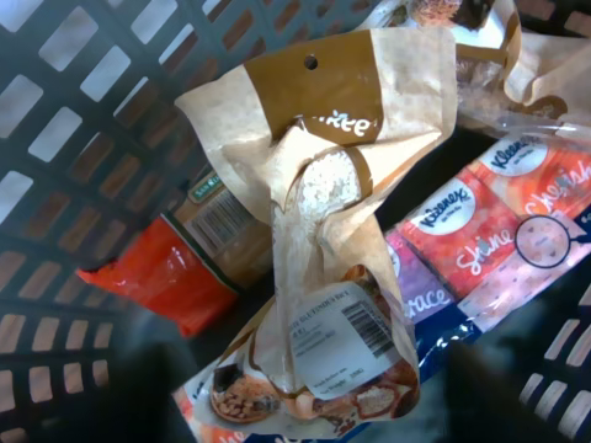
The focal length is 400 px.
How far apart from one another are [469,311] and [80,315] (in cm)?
22.2

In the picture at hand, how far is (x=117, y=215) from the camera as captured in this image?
8.94 inches

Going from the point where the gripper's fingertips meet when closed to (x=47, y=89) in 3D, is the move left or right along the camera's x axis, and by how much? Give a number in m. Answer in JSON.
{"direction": "left", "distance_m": 0.100}

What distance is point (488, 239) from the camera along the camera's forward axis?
207 mm

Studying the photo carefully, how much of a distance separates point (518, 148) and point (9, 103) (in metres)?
0.243

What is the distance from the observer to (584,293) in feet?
0.745

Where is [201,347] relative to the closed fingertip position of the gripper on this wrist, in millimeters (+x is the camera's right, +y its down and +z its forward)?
(-60, 50, 169)

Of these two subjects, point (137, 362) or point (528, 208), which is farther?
point (137, 362)

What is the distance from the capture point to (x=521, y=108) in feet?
0.650

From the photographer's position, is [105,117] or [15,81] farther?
[105,117]

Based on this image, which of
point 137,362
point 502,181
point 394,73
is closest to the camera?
point 394,73

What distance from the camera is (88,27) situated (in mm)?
162

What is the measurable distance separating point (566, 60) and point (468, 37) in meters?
0.053

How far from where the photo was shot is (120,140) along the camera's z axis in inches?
7.99

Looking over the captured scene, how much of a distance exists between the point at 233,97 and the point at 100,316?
16.3 centimetres

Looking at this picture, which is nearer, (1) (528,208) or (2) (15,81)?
(2) (15,81)

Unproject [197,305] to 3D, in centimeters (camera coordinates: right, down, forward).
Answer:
(-6.0, 5.1, 24.1)

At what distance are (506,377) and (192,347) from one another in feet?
0.645

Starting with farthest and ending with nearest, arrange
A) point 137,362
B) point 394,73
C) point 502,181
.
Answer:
point 137,362 > point 502,181 > point 394,73

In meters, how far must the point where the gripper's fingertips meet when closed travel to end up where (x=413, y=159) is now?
0.134

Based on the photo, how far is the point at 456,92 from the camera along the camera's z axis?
18.7 centimetres

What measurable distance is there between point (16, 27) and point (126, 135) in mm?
69

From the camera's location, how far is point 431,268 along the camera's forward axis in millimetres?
207

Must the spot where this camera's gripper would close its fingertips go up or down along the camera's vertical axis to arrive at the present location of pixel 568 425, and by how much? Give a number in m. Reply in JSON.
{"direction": "down", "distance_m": 0.054}

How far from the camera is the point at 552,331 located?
231 mm

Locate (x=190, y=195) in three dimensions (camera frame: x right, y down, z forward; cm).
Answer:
(-6.4, -1.6, 24.0)

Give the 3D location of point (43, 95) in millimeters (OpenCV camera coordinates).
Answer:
(-105, -52, 162)
